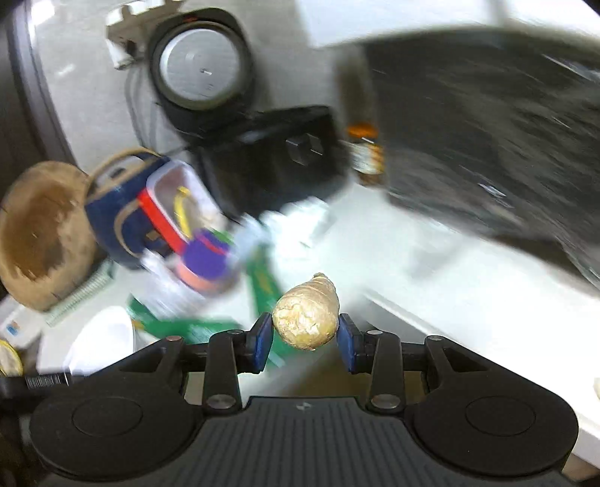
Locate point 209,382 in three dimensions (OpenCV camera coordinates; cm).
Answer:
(-2.4, 3.3, 6.2)

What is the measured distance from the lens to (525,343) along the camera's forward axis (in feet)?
0.68

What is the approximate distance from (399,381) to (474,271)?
302 millimetres

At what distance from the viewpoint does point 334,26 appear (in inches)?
10.24

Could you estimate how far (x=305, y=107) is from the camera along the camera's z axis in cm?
52.6

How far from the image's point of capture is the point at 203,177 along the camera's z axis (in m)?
0.50

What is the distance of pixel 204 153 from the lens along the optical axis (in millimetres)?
447

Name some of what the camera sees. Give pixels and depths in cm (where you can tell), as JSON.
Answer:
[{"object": "wooden bowl", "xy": [38, 232]}, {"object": "navy bag", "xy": [124, 217], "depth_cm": 41.3}]

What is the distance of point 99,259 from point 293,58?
69.0cm

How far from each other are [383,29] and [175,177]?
0.39 meters

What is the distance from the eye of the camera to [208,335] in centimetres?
30.4

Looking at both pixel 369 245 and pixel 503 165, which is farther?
pixel 369 245

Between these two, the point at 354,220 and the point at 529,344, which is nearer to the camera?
the point at 529,344

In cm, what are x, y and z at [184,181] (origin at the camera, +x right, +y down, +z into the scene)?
(-21.9, -12.3, 46.2)

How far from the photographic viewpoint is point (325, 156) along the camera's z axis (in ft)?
1.50

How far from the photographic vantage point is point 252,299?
368 millimetres

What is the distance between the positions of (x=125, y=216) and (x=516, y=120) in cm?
56.8
